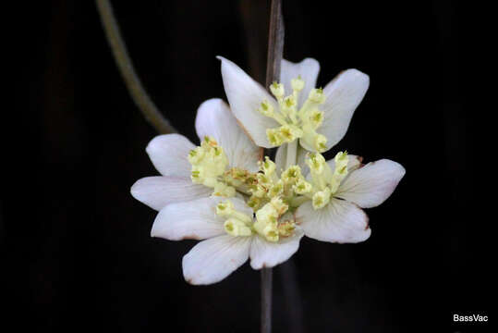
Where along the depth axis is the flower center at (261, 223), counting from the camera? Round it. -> Depth: 13 centimetres.
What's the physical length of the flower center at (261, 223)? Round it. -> Around 1 centimetre long.
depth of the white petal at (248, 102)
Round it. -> Somewhere near 14 centimetres.
